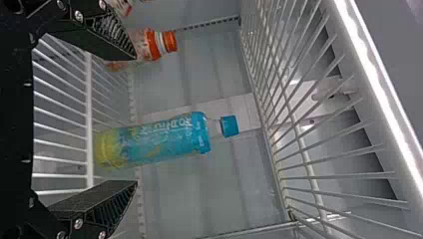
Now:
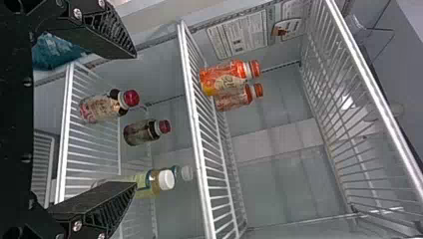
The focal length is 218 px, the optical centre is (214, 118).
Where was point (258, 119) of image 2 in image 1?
[181, 91]
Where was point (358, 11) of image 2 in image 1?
out of view
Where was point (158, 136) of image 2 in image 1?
hidden
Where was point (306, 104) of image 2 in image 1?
[245, 74]
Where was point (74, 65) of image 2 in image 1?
out of view
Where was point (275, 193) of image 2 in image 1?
[194, 192]
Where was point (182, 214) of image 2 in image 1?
hidden
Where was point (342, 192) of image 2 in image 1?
[280, 191]
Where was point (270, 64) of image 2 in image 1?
[200, 15]
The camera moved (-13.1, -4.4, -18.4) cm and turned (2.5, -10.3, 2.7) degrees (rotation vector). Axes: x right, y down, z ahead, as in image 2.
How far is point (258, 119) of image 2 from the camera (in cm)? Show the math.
In image 1: (181, 91)
Lens distortion: small
With the camera's turn undone = (181, 91) rotated by (-2.5, 10.3, -2.7) degrees = (219, 102)
Disparity in x = 219 - 258 = -39 px
Pixels from centre = 219 - 214 = 5 px
Depth = (focal length × move right - pixels from centre × move ahead) / disparity = (218 × (-13.1) - 5 × (-18.4)) / (-39) = (-2855.8 - (-92)) / (-39) = -2763.8 / (-39) = 70.9 cm
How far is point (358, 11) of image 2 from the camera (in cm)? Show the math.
In image 1: out of view, so can't triangulate
Depth ≈ 53.4 cm
